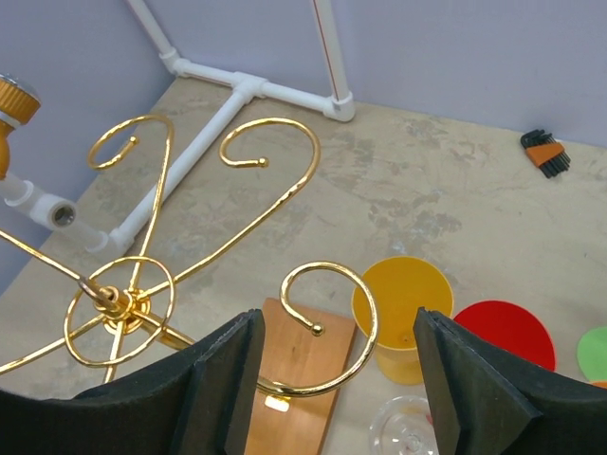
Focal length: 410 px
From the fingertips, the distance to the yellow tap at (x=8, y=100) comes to 34.3 cm.
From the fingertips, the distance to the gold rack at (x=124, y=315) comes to 11.8 cm.
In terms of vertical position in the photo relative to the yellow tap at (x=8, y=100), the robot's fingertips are further down.
